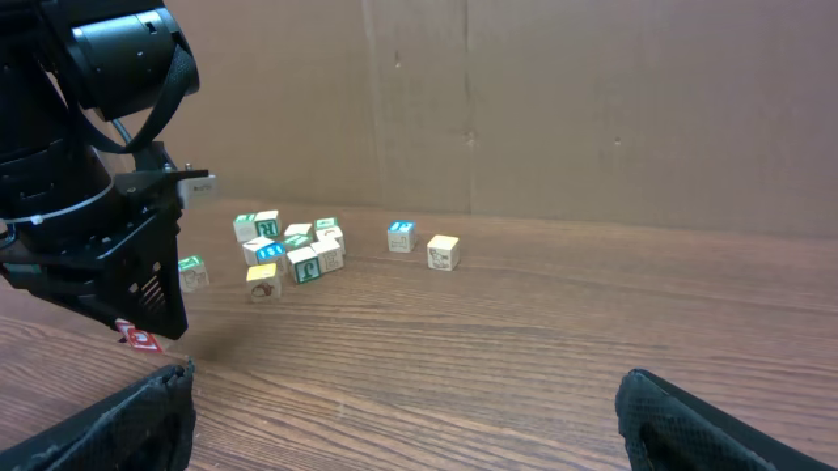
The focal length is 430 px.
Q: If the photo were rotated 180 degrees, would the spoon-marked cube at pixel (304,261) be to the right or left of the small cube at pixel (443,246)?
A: right
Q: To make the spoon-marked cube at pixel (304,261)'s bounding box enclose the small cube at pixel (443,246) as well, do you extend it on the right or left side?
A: right
